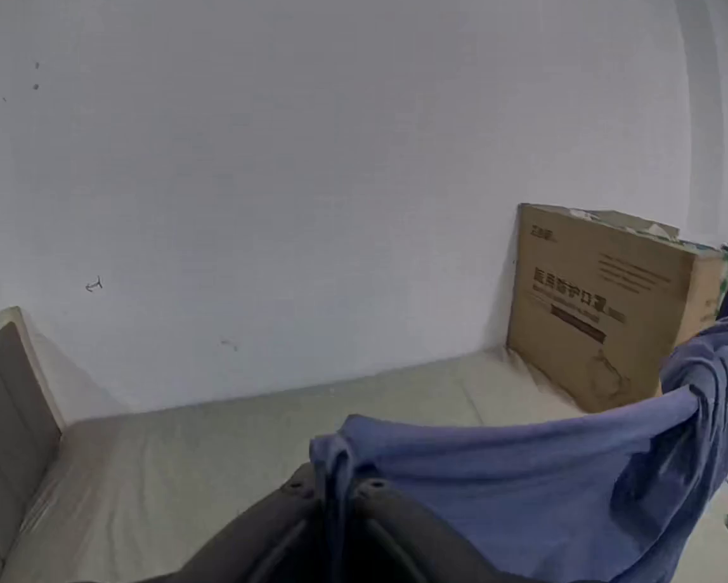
| estimated depth of the point at <170, 325> | 85.2 cm. |
| bed in view | 1. |
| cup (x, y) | Not visible. |
